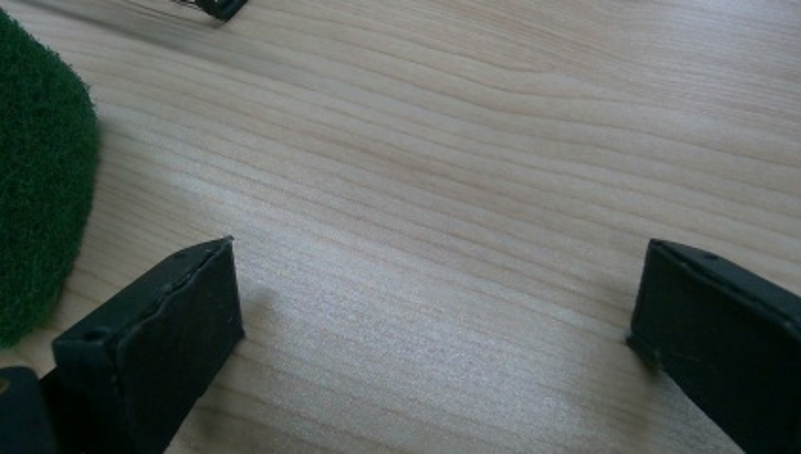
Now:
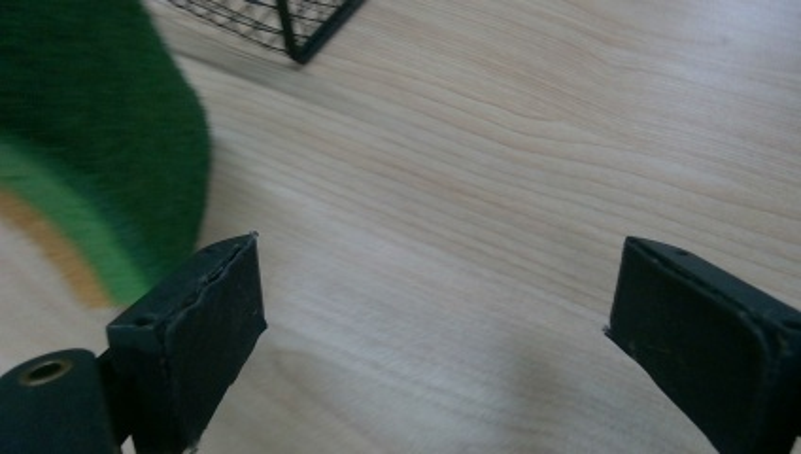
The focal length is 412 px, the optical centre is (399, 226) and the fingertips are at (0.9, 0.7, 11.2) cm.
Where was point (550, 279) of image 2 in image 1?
[547, 281]
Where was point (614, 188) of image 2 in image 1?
[626, 154]
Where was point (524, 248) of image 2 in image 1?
[510, 242]
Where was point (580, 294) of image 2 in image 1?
[589, 298]
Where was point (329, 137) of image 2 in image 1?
[255, 109]
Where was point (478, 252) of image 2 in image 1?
[450, 251]
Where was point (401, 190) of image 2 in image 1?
[347, 173]
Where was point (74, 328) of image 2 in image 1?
out of view
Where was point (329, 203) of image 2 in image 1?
[253, 197]
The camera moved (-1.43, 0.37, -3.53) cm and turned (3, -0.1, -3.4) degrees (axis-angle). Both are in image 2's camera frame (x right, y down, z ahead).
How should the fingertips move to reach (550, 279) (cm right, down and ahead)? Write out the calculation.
Same point in image 1: (547, 281)
Lens distortion: small
Corrected for the turn = (547, 281) rotated by (-3, 0.1, 3.4) degrees = (545, 312)
Parallax in y = 312 - 279 = 33 px
Pixels from centre = 312 - 226 = 86 px
Depth = (focal length × move down - pixels from centre × move ahead) / parallax = (412 × 0.37 - 86 × (-3.53)) / 33 = (152.44 - (-303.58)) / 33 = 456.02 / 33 = 13.8 cm
Right of the camera = (x - centre x) × depth / focal length = (550 - 399) × 13.8 / 412 = 5.1 cm
Down from the camera = (y - centre y) × depth / focal length = (279 - 226) × 13.8 / 412 = 1.8 cm
From the fingertips = (right, down, depth) - fingertips = (5.1, 1.8, 13.8) - (0.9, 0.7, 11.2) = (4.2, 1.1, 2.6) cm
Between the fingers? no
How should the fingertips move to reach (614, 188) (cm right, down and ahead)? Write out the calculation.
Same point in image 1: (626, 154)
Lens distortion: small
Corrected for the turn = (626, 154) rotated by (-3, 0.1, 3.4) degrees = (629, 189)
Parallax in x = 629 - 614 = 15 px
Pixels from centre = 629 - 399 = 230 px
Depth = (focal length × move right - pixels from centre × move ahead) / parallax = (412 × (-1.43) - 230 × (-3.53)) / 15 = (-589.16 - (-811.9)) / 15 = 222.74 / 15 = 14.8 cm
Right of the camera = (x - centre x) × depth / focal length = (614 - 399) × 14.8 / 412 = 7.7 cm
Down from the camera = (y - centre y) × depth / focal length = (188 - 226) × 14.8 / 412 = -1.4 cm
From the fingertips = (right, down, depth) - fingertips = (7.7, -1.4, 14.8) - (0.9, 0.7, 11.2) = (6.8, -2.1, 3.6) cm
Between the fingers? no
